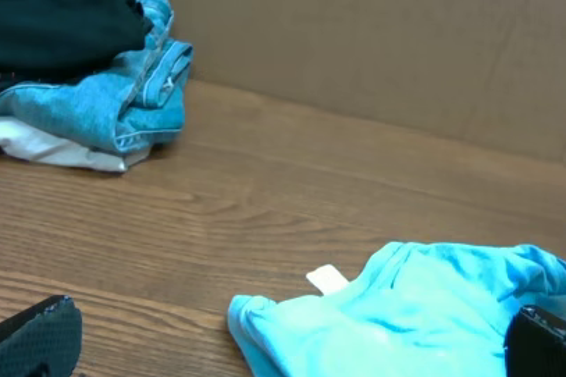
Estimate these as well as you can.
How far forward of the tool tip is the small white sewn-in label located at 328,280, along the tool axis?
Roughly 198 millimetres.
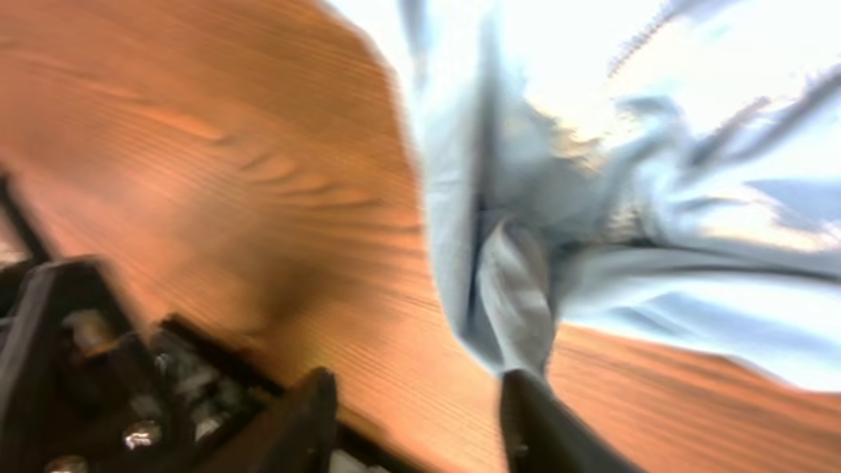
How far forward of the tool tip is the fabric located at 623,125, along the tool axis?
Roughly 138 millimetres.
